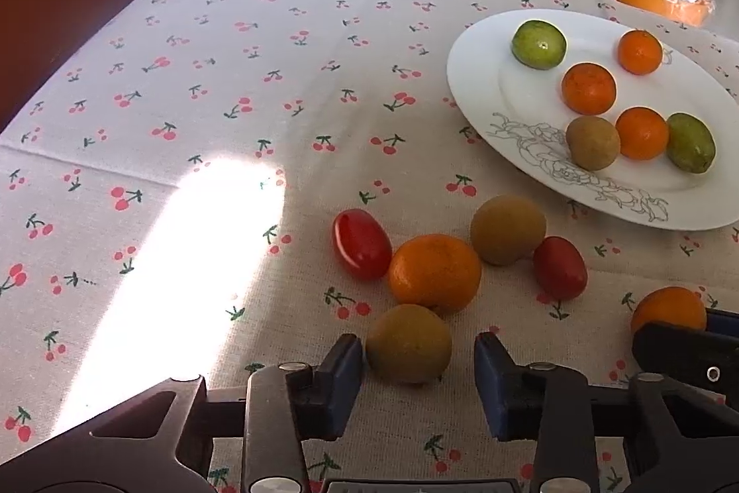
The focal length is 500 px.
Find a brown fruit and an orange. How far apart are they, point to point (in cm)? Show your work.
Brown fruit: at (507, 230), depth ≈ 18.9 cm
Orange: at (434, 272), depth ≈ 17.0 cm
Gap in the image plane ≈ 3.2 cm
Depth gap = 18.9 - 17.0 = 1.9 cm
Straight-line distance = sqrt(gap in the image plane^2 + depth gap^2) = sqrt(3.2^2 + 1.9^2) = 3.7 cm
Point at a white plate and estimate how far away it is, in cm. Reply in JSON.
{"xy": [511, 104], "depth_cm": 26.6}
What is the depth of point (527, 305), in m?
0.193
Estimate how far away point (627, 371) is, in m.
0.178
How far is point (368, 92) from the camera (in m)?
0.267
